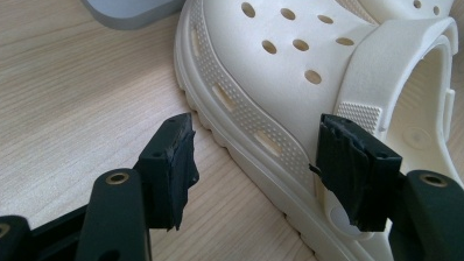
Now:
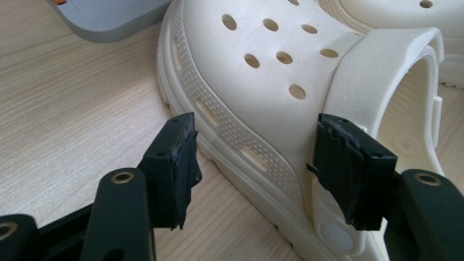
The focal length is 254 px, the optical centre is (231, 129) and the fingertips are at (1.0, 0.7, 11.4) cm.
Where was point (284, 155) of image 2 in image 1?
[298, 139]
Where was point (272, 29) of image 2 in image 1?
[289, 18]
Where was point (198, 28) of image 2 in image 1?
[220, 14]
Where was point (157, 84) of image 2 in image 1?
[174, 71]
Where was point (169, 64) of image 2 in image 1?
[187, 51]
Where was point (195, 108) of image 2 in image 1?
[211, 94]
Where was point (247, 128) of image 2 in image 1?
[262, 112]
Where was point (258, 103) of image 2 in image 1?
[274, 87]
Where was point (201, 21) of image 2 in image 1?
[221, 8]
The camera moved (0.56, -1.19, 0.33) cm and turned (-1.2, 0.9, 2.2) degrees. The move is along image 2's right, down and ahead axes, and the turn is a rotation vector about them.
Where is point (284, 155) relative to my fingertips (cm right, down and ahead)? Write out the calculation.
Same point in image 1: (298, 139)
Lens distortion: small
With the camera's turn undone = (298, 139) rotated by (1.2, -0.9, -2.2) degrees = (294, 131)
Disparity in y = 131 - 155 = -24 px
Pixels from centre = 131 - 129 = 2 px
Depth = (focal length · move down - pixels from centre · move ahead) / disparity = (254 · (-1.19) - 2 · 0.33) / (-24) = (-302.26 - 0.66) / (-24) = -302.92 / (-24) = 12.6 cm
Right of the camera = (x - centre x) · depth / focal length = (284 - 231) · 12.6 / 254 = 2.6 cm
Down from the camera = (y - centre y) · depth / focal length = (155 - 129) · 12.6 / 254 = 1.3 cm
From the fingertips = (right, down, depth) - fingertips = (2.6, 1.3, 12.6) - (1.0, 0.7, 11.4) = (1.6, 0.6, 1.2) cm
Would the fingertips close on that exact spot? maybe
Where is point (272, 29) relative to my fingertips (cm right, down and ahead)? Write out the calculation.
Same point in image 1: (289, 18)
Lens distortion: small
With the camera's turn undone = (289, 18) rotated by (1.2, -0.9, -2.2) degrees = (281, 10)
Disparity in y = 10 - 29 = -19 px
Pixels from centre = 10 - 129 = -119 px
Depth = (focal length · move down - pixels from centre · move ahead) / disparity = (254 · (-1.19) - (-119) · 0.33) / (-19) = (-302.26 - (-39.27)) / (-19) = -262.99 / (-19) = 13.8 cm
Right of the camera = (x - centre x) · depth / focal length = (272 - 231) · 13.8 / 254 = 2.2 cm
Down from the camera = (y - centre y) · depth / focal length = (29 - 129) · 13.8 / 254 = -5.4 cm
From the fingertips = (right, down, depth) - fingertips = (2.2, -5.4, 13.8) - (1.0, 0.7, 11.4) = (1.2, -6.1, 2.4) cm
Would the fingertips close on that exact spot? no
